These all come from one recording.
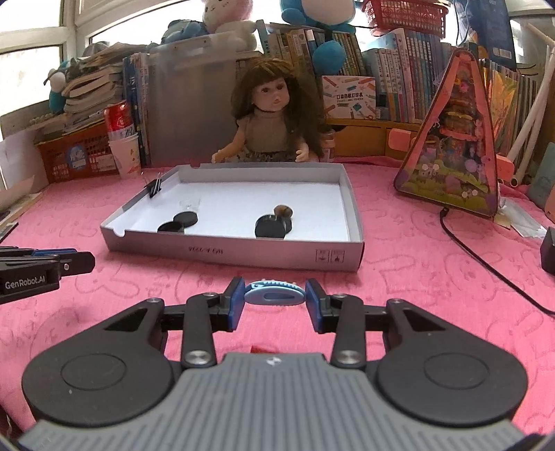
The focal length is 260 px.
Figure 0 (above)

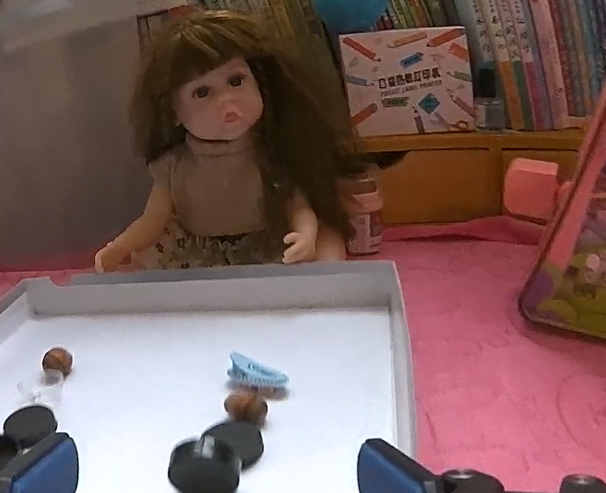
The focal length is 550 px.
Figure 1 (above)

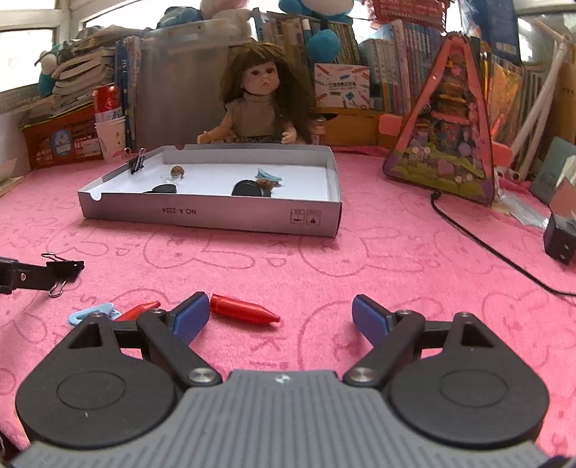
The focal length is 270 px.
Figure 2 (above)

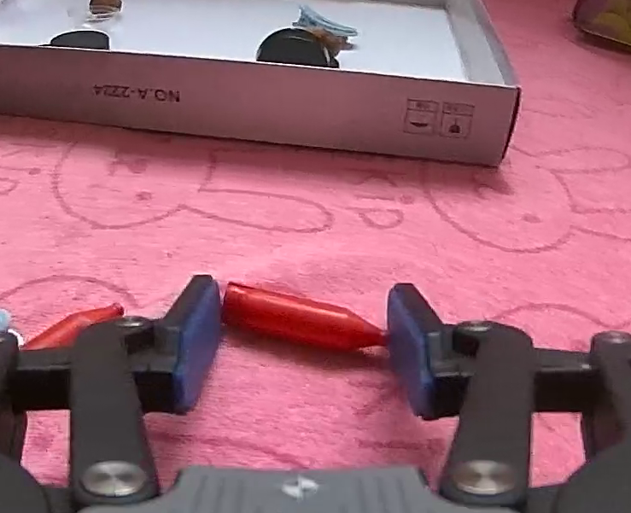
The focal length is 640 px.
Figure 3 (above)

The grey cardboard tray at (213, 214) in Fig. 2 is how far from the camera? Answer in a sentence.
It's 25.0 centimetres away.
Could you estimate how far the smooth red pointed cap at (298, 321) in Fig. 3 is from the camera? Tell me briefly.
16.4 centimetres.
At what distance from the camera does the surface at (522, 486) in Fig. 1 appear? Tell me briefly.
23.2 centimetres, roughly.
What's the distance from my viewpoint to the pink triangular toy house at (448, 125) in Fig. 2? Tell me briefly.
Looks like 33.3 centimetres.
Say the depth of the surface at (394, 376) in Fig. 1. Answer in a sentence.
The depth is 31.5 centimetres.
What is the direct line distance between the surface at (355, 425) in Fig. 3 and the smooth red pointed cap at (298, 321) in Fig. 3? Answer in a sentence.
The distance is about 3.1 centimetres.
